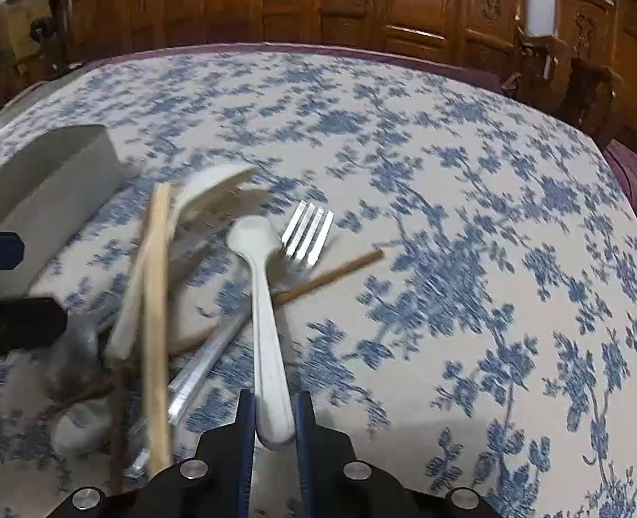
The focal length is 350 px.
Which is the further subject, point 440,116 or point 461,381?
point 440,116

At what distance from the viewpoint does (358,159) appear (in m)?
0.288

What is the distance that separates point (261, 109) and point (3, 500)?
41.1 centimetres

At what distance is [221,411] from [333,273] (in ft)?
0.317

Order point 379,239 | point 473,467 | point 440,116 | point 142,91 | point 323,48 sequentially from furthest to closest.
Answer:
point 323,48 > point 142,91 > point 440,116 > point 379,239 > point 473,467

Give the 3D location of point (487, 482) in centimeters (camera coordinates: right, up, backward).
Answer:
(8.1, -9.6, -12.2)

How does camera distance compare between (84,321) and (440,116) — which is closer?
(84,321)

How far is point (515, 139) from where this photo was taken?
35.6 centimetres

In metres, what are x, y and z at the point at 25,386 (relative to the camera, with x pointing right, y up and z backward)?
(-0.169, -0.068, -0.140)

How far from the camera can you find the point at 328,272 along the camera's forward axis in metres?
0.198

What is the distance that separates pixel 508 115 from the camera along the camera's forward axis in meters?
0.413

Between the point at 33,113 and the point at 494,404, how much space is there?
0.860 m

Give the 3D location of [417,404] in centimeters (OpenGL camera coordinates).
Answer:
(4.8, -6.6, -14.9)

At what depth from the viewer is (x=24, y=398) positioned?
0.442 feet

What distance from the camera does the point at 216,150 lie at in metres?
0.301

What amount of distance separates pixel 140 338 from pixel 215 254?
72 mm

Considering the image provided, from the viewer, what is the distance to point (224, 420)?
140mm

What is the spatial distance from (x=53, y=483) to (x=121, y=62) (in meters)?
0.879

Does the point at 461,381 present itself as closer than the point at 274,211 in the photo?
Yes

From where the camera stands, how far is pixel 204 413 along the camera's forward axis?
0.465ft

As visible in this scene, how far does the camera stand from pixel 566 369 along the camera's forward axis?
0.161m

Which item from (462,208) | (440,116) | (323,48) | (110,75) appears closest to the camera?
(462,208)

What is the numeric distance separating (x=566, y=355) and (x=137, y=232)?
0.295m
